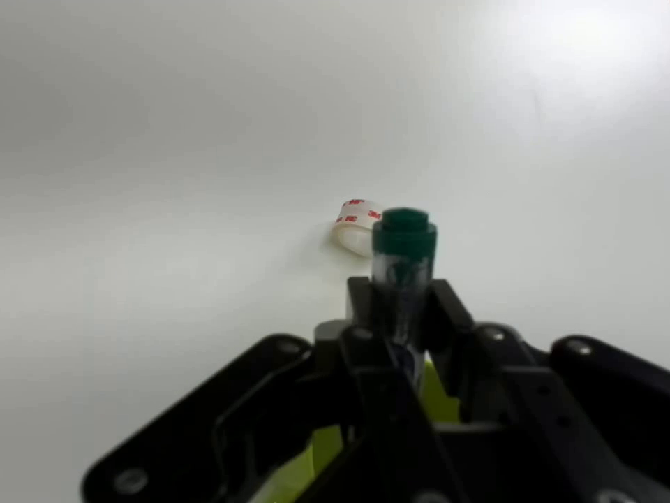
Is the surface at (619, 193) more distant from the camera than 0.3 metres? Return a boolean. True
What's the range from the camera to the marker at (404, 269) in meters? 0.154 metres
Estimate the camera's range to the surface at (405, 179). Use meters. 0.385 metres
